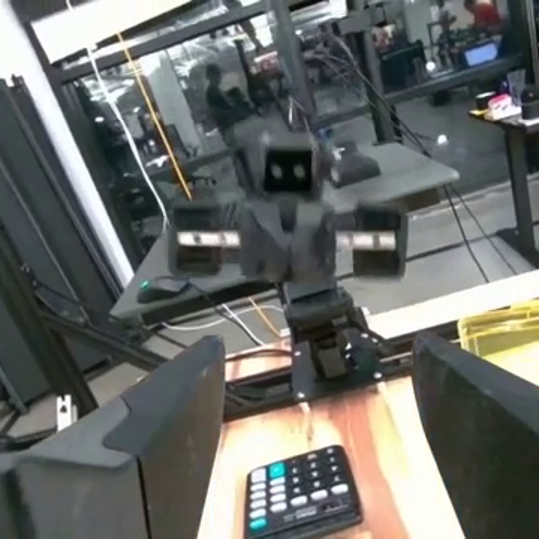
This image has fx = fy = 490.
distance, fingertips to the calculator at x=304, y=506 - 16.7 in
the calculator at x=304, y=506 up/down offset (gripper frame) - down: 12.9 in
